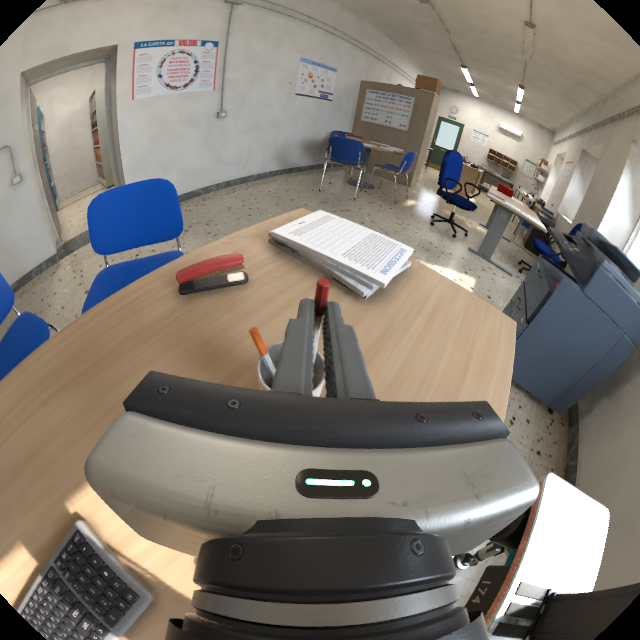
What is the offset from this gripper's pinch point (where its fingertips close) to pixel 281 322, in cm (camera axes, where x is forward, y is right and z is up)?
(23.2, -6.6, -1.0)

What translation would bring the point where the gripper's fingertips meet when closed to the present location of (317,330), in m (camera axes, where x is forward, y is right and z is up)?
(0.009, -0.001, -0.014)

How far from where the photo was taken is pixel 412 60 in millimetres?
3842

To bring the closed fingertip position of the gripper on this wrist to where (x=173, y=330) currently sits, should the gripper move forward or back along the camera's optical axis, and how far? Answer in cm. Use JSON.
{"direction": "forward", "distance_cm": 18.5}

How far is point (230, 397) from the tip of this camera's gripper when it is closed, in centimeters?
14.2

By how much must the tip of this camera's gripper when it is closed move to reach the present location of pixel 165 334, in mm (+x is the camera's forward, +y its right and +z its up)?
(176, -267, -30)

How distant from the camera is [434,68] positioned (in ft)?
13.136

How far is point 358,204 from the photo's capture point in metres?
2.976

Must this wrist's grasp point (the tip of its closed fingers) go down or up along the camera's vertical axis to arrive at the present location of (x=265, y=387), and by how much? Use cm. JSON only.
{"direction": "down", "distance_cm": 7.4}

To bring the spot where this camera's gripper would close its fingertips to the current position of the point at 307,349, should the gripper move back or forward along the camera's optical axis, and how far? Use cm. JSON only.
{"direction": "back", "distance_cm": 8.0}

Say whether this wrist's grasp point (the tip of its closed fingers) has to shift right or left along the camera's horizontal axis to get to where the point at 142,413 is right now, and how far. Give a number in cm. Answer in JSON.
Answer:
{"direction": "left", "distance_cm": 5.1}

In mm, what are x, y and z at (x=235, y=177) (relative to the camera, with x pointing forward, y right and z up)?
(3003, -1172, 1976)

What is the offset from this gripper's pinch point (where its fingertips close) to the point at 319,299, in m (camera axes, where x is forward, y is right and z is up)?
(-0.018, 0.001, 0.010)

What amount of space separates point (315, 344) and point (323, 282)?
0.070 meters

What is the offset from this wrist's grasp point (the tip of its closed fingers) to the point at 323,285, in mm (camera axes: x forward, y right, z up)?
(-27, 4, 20)

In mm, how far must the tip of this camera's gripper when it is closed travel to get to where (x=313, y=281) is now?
333

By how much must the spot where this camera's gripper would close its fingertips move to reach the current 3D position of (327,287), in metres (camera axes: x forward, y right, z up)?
(-0.026, 0.007, 0.018)

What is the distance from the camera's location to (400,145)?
3.837 m
